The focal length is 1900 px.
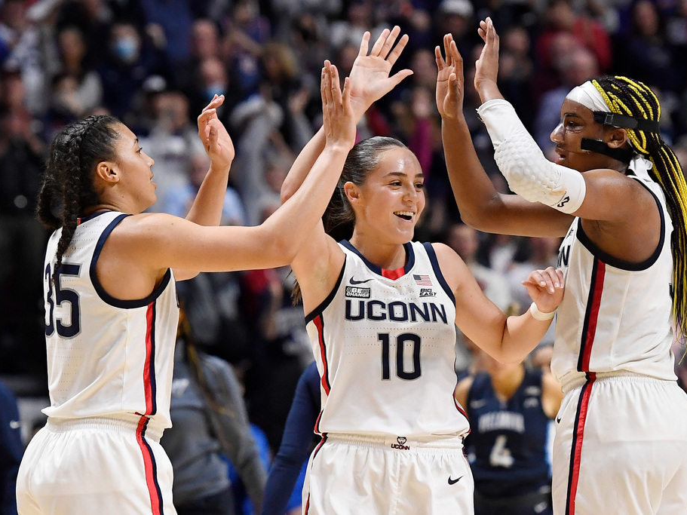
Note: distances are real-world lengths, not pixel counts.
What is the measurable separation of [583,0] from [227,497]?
17641mm

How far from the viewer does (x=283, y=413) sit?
1729cm

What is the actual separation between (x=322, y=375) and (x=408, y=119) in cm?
1525

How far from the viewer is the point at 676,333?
8.28m

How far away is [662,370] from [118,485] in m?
2.36

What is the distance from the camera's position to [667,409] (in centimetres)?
772

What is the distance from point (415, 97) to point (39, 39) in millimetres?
4474

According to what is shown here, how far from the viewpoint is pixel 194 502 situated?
12.2 metres

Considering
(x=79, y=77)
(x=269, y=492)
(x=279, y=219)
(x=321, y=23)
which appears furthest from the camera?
(x=321, y=23)

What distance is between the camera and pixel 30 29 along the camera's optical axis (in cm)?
2230

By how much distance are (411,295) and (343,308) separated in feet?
1.05

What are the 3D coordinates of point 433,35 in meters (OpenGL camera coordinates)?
(1.23, 3.04, -26.05)

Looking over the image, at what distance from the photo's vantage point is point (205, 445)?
12.6m

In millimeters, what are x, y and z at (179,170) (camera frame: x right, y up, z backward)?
(-1745, 928, -20187)

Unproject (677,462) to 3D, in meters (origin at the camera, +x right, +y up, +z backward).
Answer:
(1.35, -0.83, -7.67)

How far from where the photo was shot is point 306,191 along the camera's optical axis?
23.8ft

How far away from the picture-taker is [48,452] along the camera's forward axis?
7174mm

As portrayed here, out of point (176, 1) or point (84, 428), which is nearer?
point (84, 428)

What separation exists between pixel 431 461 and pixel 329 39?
60.5 feet

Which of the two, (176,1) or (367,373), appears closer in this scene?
(367,373)

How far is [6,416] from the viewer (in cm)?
1056

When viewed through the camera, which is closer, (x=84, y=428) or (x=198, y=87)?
(x=84, y=428)

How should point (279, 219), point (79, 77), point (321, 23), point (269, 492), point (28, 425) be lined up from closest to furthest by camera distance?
point (279, 219) < point (269, 492) < point (28, 425) < point (79, 77) < point (321, 23)
